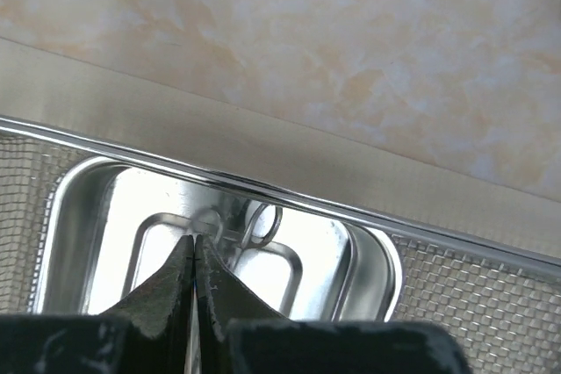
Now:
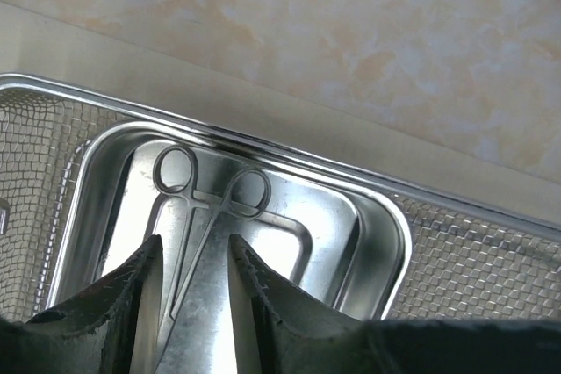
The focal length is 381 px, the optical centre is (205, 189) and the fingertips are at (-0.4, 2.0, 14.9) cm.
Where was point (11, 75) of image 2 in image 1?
out of view
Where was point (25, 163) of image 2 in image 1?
[4, 196]
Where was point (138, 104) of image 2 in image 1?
[112, 145]
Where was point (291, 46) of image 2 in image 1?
[274, 67]
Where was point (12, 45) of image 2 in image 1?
out of view
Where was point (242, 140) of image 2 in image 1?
[230, 181]
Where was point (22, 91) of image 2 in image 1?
out of view
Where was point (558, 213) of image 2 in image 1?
out of view
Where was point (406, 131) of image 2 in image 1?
[397, 151]
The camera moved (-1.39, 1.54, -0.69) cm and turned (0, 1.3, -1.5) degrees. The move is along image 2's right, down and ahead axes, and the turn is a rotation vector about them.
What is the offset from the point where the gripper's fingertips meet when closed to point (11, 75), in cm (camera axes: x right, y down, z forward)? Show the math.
Same point in image 1: out of view, so can't triangulate
Estimated depth ~ 15.8 cm
Right of the camera = (x - centre x) * depth / focal length = (11 - 205) * 15.8 / 381 = -8.0 cm
Down from the camera = (y - centre y) * depth / focal length = (75 - 189) * 15.8 / 381 = -4.7 cm
From the fingertips = (right, down, depth) - fingertips = (-8.0, -4.7, 15.8) - (-0.4, 2.0, 14.9) = (-7.6, -6.7, 0.9) cm
Would the fingertips close on that exact spot? no
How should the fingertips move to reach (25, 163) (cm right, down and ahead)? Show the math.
Same point in image 1: (4, 196)
Lens distortion: small
Corrected for the turn = (4, 196) rotated by (0, -1.3, 1.5) degrees = (-7, 191)
Parallax in x = -7 - 25 = -32 px
Pixels from centre = -7 - 205 = -212 px
Depth = (focal length * move right - pixels from centre * move ahead) / parallax = (381 * (-1.39) - (-212) * (-0.69)) / (-32) = (-529.59 - 146.28) / (-32) = -675.87 / (-32) = 21.1 cm
Right of the camera = (x - centre x) * depth / focal length = (25 - 205) * 21.1 / 381 = -10.0 cm
Down from the camera = (y - centre y) * depth / focal length = (163 - 189) * 21.1 / 381 = -1.4 cm
From the fingertips = (right, down, depth) - fingertips = (-10.0, -1.4, 21.1) - (-0.4, 2.0, 14.9) = (-9.6, -3.4, 6.2) cm
Would the fingertips close on that exact spot? no
